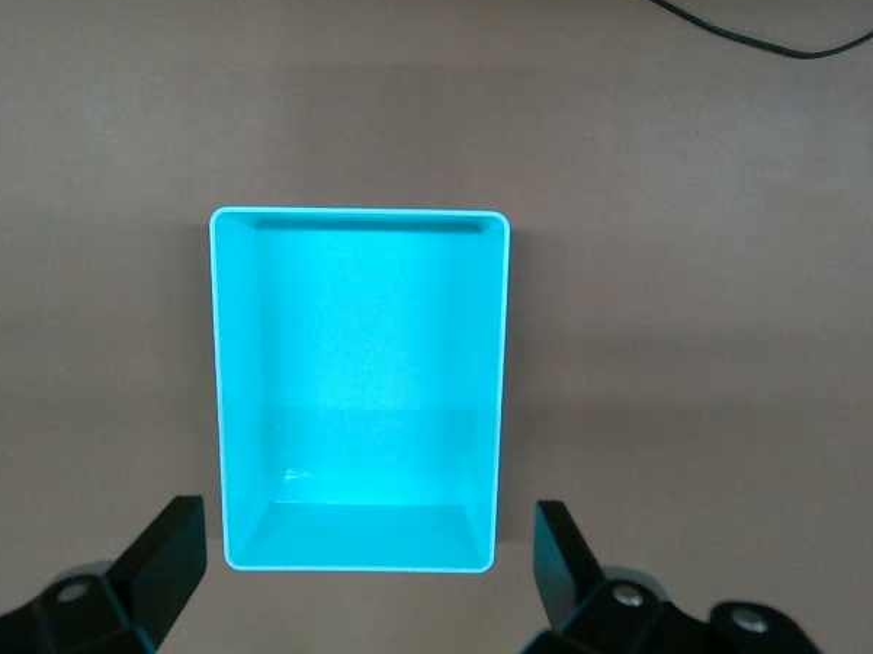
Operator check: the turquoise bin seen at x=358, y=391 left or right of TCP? Left
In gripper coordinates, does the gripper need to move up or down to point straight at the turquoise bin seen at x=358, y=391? Down
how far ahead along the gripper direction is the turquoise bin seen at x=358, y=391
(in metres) 0.404 m
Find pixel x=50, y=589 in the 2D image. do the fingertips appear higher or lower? Higher
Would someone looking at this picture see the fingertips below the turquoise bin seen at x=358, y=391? Yes
